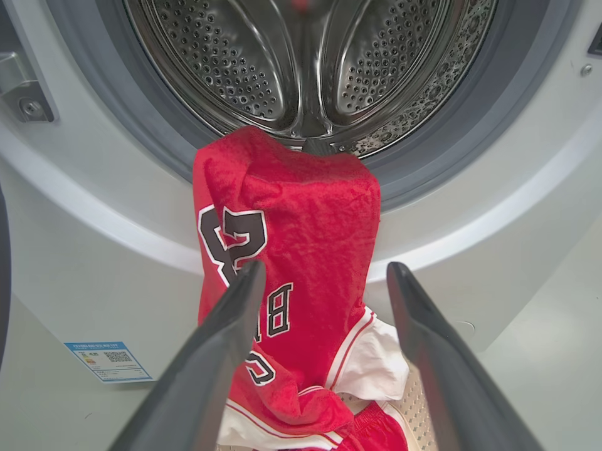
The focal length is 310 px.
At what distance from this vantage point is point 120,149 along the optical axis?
233 mm

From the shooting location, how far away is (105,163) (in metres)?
0.24

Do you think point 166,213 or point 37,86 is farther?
point 166,213

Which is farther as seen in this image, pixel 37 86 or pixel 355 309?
pixel 355 309

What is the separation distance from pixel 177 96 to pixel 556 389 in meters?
0.65

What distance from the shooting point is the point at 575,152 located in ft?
0.74

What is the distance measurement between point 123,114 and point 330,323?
251mm

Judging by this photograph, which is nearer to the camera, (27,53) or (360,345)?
(27,53)

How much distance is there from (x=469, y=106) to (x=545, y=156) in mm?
83

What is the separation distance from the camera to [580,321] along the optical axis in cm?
54.6

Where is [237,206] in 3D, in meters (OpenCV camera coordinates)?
(-0.046, -0.014, 0.231)

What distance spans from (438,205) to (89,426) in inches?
18.45

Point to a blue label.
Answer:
(108,359)

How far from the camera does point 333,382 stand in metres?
0.34

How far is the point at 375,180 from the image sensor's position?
0.814ft

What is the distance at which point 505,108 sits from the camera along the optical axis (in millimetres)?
211

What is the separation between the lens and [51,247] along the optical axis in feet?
0.89

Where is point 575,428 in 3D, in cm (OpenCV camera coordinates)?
(39.7, 29.8, 39.8)
